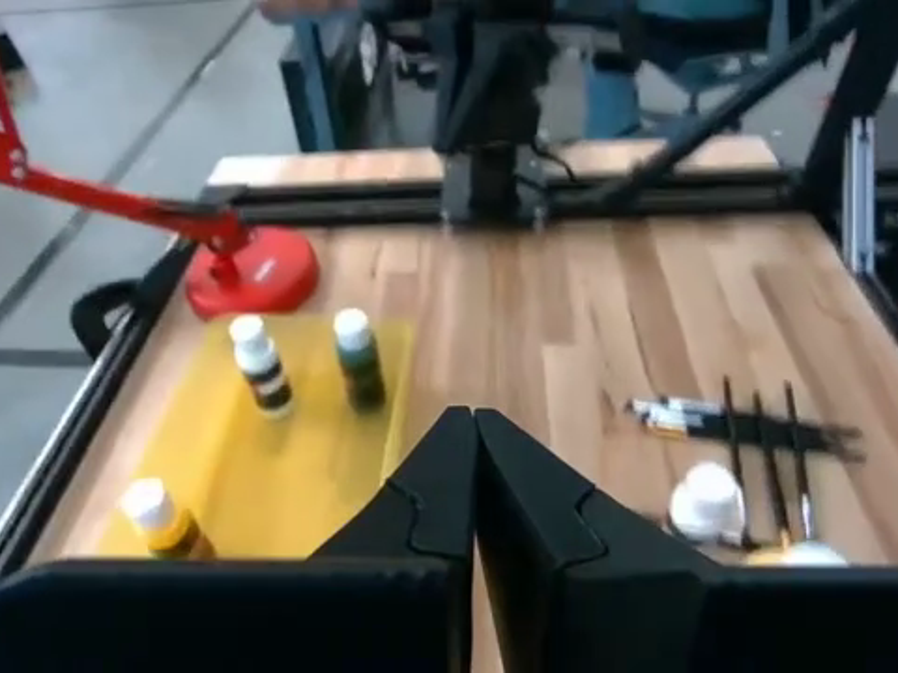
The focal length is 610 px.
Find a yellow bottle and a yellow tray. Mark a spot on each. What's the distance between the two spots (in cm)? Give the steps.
Yellow bottle: pixel (165, 522), depth ≈ 38.7 cm
Yellow tray: pixel (274, 479), depth ≈ 50.1 cm
Difference across the image ≈ 4.3 cm
Depth difference = 50.1 - 38.7 = 11.4 cm
Straight-line distance = sqrt(difference across the image^2 + depth difference^2) = sqrt(4.3^2 + 11.4^2) = 12.2 cm
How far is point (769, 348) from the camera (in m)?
0.552
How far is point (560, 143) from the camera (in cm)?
84.4
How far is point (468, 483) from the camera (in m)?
0.076
